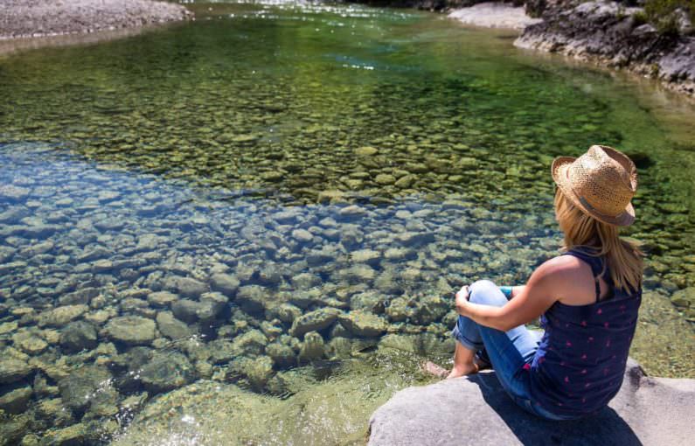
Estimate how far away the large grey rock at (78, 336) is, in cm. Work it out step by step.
Edge pixels: (60, 336), (97, 336)
Actual size ≈ 31.1 cm
Apparent size = 97 - 60 = 37 px
Focal length ≈ 540 px
Distance from the camera = focal length · actual size / apparent size = 540 · 31.1 / 37 = 453.9 cm
